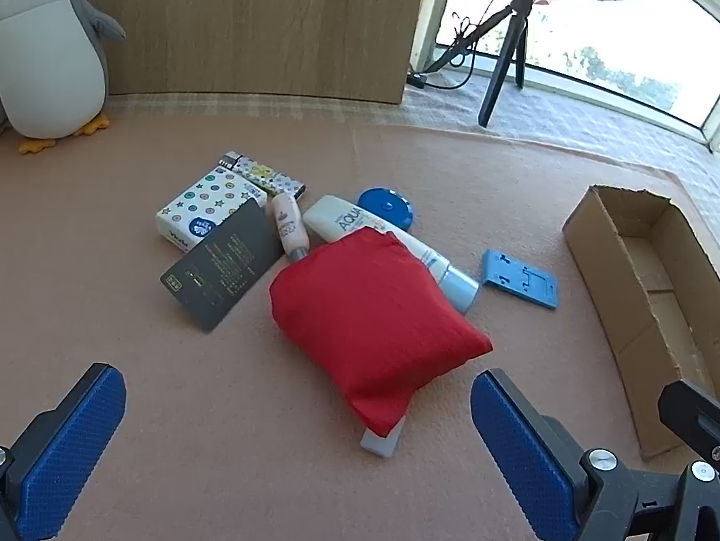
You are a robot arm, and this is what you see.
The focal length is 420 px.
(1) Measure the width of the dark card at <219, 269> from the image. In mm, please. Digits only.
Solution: 47
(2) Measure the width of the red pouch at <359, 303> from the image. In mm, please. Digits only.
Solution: 109
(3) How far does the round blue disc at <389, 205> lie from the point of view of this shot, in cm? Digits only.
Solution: 35.1
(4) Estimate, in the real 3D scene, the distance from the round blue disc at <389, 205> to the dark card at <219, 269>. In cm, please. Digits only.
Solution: 15.5
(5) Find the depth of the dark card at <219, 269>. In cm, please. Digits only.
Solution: 29.1
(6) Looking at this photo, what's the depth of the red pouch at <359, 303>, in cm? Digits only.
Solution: 24.8
